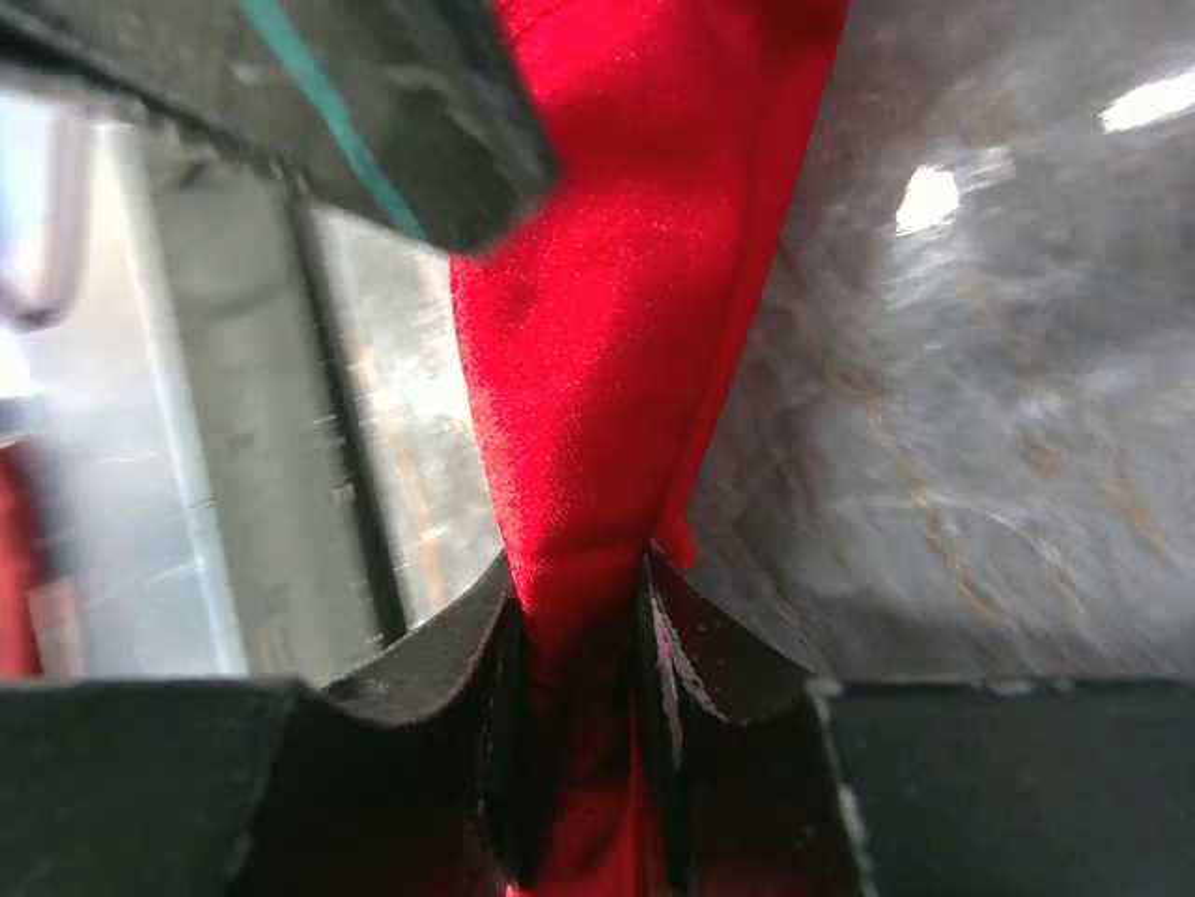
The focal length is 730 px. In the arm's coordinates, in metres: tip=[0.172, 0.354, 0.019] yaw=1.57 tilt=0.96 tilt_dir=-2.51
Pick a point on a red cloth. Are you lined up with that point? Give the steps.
Red cloth: pixel (604, 326)
Where the gripper would land if lowered vertically: (622, 539)
Error right in the image ≈ 0.031 m, after correcting for the viewing angle (in raw pixels, the point is left of the landing spot)
Error up in the image ≈ 0.045 m
Image right, in the arm's axes = (cos(yaw), sin(yaw)) = (cos(1.57), sin(1.57)) = (0.001, 1.000)
Image up, in the arm's axes = (-sin(yaw), cos(yaw)) = (-1.000, 0.001)
Move = error right · image right + error up · image up = 0.031 · (0.001, 1.000) + 0.045 · (-1.000, 0.001) = (-0.045, 0.031) m
Goal = tip + move = (0.172, 0.354) + (-0.045, 0.031) = (0.127, 0.385) m
Distance to move = √((-0.045)² + 0.031²) = 0.055 m
Lined up (within 0.02 m)? 0.055 ≥ 0.02, so no
